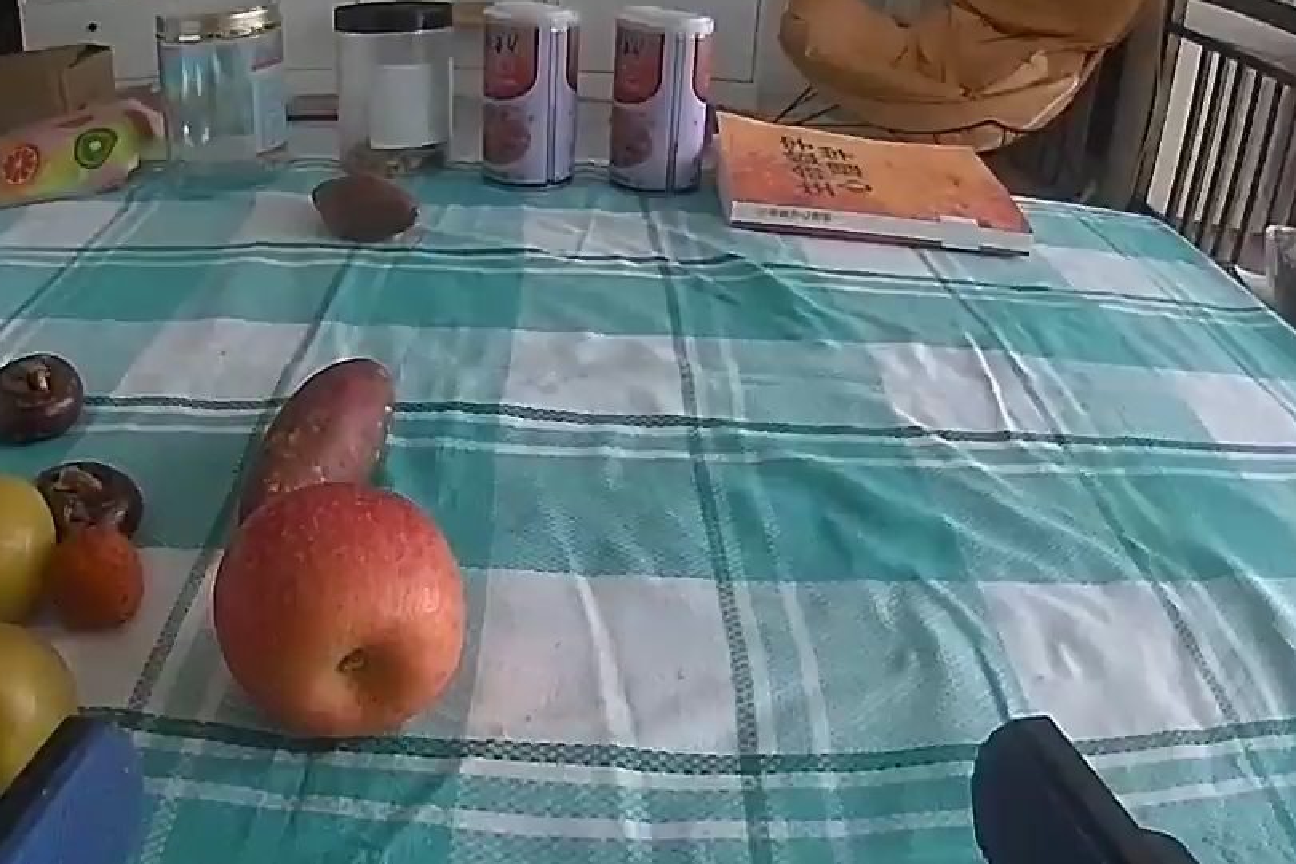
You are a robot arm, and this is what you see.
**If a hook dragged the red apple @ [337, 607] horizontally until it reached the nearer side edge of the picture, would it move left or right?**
left

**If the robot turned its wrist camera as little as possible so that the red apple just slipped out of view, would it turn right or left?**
right

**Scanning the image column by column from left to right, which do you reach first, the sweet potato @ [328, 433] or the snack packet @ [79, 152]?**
the snack packet

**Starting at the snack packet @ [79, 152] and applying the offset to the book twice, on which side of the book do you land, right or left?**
right

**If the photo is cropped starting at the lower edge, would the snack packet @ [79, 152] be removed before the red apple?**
no

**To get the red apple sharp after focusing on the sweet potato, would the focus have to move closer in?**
yes

